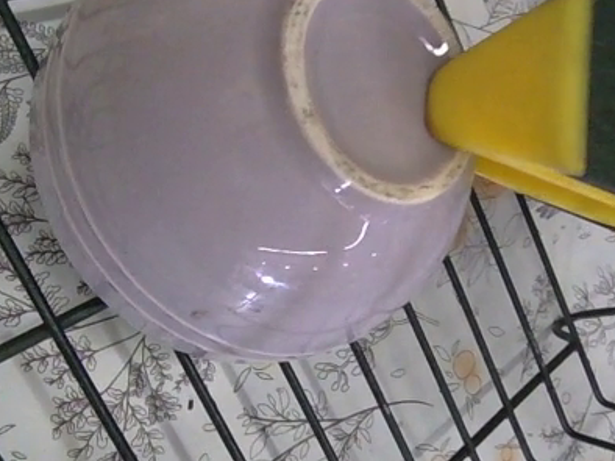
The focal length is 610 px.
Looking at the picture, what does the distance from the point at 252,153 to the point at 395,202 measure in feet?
0.100

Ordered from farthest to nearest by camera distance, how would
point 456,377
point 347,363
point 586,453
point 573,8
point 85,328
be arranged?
point 586,453
point 456,377
point 347,363
point 85,328
point 573,8

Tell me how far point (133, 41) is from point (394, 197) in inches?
2.23

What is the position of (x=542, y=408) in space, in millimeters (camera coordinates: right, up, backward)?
(109, -82, -269)

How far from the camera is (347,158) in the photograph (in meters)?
0.116

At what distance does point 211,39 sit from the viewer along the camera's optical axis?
0.372 feet

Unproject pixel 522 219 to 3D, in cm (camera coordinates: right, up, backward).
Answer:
(10.1, 0.5, -28.1)

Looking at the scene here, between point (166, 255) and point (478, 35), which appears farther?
point (478, 35)

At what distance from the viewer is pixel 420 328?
234 mm

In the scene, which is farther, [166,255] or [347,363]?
[347,363]

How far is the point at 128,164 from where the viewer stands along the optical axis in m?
0.117

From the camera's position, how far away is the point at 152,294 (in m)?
0.124

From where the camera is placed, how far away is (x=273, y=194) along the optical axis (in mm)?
114

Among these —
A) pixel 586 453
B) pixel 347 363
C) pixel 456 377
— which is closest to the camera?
pixel 347 363

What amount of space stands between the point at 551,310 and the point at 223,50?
22.7 cm

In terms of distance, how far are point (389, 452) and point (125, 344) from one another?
107 millimetres

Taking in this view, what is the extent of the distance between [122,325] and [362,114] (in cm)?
10.3

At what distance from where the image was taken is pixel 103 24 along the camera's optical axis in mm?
121

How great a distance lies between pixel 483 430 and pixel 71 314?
0.517ft

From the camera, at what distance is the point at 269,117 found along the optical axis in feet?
0.366

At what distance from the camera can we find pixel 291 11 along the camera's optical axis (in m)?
0.113

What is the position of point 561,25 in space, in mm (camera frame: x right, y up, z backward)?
(46, 37, -110)
